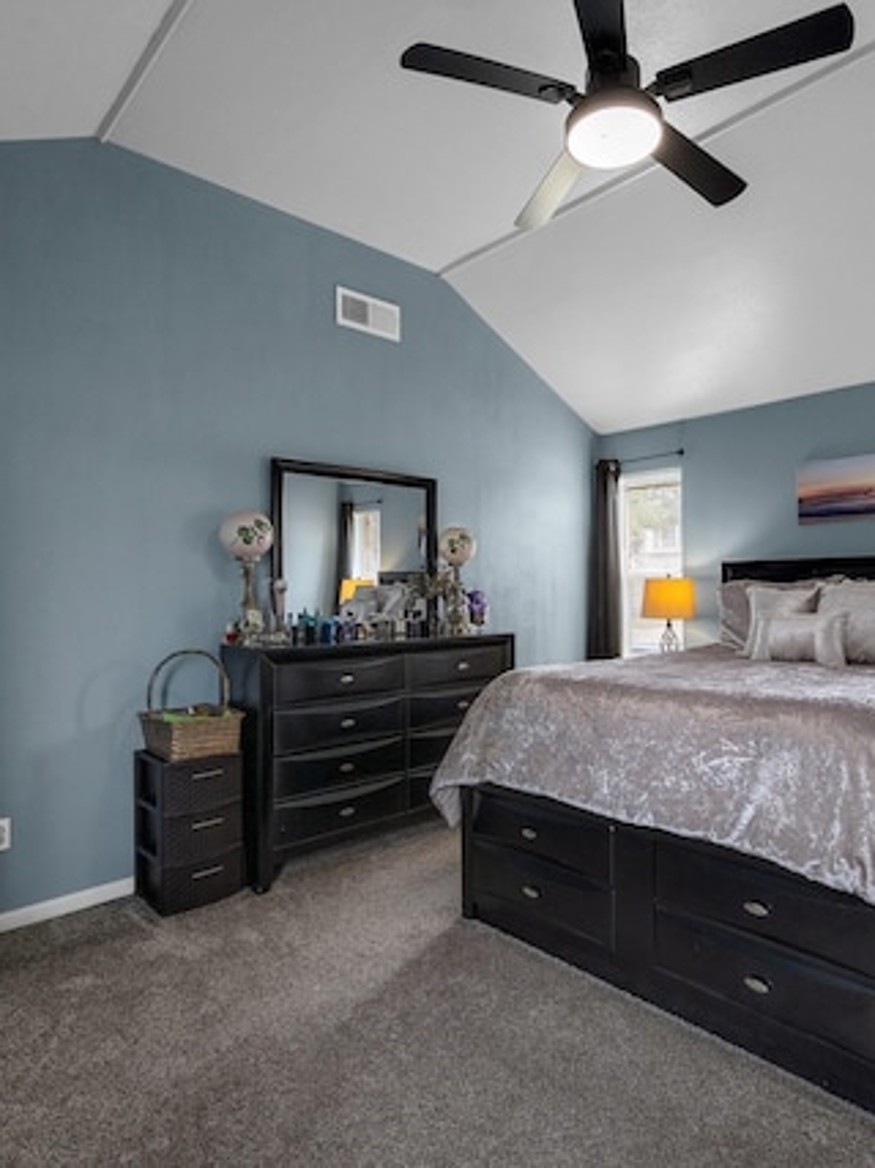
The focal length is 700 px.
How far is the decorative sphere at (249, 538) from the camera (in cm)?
318.2
